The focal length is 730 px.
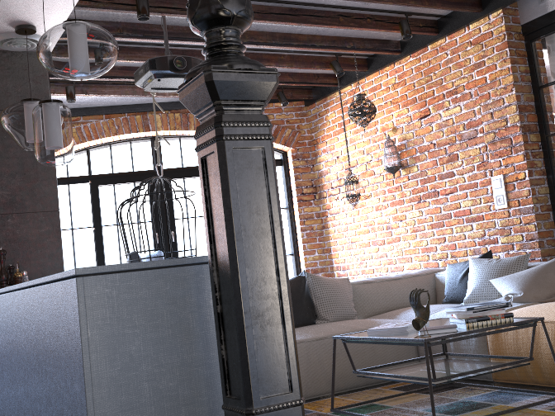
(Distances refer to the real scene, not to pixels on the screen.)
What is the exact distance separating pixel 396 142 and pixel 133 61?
2.50 metres

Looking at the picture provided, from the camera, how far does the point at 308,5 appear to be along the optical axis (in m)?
5.39

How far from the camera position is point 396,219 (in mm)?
6840

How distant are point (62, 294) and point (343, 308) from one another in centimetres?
338

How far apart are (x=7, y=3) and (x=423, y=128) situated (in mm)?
3701

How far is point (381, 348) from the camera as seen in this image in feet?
15.5

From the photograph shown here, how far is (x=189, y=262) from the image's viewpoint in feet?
6.55

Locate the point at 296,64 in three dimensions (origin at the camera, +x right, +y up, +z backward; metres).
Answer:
(0.18, 1.30, -6.62)

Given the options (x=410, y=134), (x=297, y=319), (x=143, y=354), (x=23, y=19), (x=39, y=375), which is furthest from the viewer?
(x=410, y=134)

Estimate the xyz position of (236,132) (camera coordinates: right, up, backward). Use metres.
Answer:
(-0.10, 0.18, -1.75)

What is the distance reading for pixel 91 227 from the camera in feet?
25.6

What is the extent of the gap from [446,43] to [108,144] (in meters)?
3.76

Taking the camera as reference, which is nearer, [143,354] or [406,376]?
[143,354]

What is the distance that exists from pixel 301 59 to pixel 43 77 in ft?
8.48

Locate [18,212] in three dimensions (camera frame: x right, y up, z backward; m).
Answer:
(-1.64, -0.03, -4.64)

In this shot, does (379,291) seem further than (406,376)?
Yes

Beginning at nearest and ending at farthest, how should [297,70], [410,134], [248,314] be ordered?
[248,314], [410,134], [297,70]

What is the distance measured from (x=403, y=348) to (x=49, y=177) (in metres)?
2.56

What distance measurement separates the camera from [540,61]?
217 inches

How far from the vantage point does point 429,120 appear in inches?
250

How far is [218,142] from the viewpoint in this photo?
5.68ft

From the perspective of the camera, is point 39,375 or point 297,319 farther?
point 297,319

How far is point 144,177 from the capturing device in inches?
313
